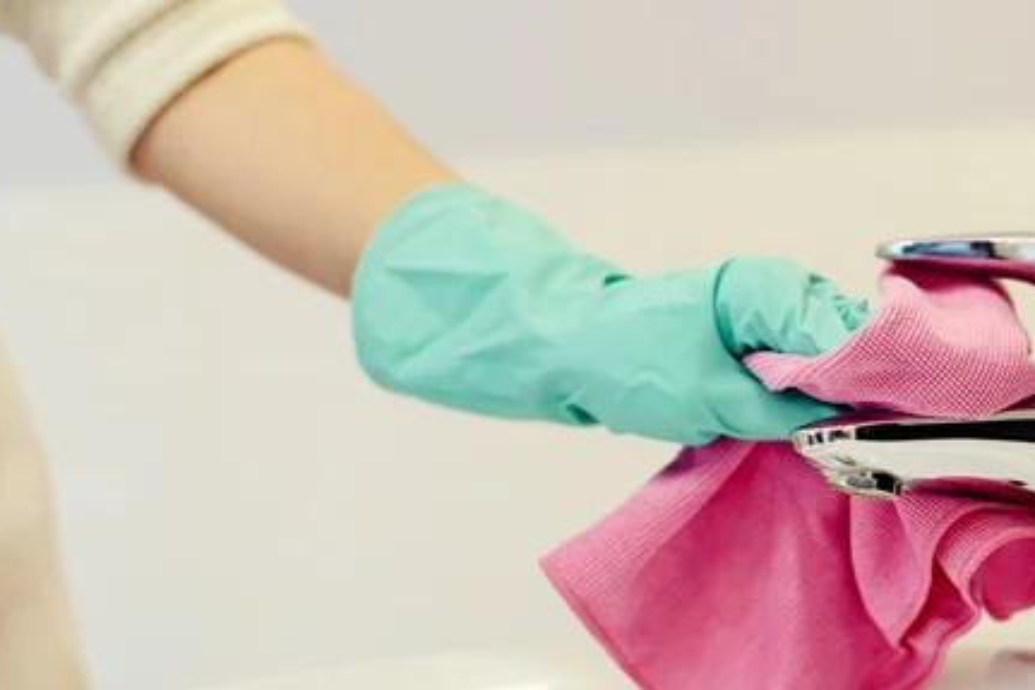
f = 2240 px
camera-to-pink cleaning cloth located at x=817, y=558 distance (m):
0.794
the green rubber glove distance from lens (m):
0.787
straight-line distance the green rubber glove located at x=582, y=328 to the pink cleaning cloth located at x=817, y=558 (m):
0.116
